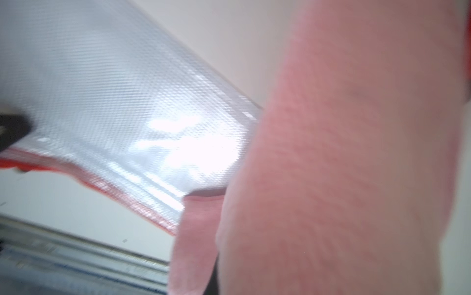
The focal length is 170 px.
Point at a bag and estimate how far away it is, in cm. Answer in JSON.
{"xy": [127, 102], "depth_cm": 13.7}
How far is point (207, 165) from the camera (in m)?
0.155
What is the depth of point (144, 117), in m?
0.141
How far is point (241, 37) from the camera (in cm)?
11.7
